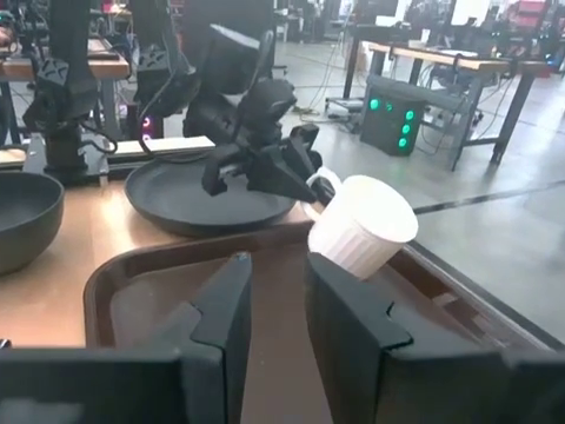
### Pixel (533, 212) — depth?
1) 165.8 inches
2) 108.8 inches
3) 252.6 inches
2)

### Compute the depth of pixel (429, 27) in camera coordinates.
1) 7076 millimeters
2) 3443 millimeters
2)

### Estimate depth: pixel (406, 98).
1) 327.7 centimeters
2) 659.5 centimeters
1)

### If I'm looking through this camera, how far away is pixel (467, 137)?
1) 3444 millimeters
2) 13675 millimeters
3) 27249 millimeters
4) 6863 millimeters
1)

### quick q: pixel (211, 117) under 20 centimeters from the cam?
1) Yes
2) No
2)

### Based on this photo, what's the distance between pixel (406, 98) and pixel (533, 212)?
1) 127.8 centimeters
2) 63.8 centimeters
1)

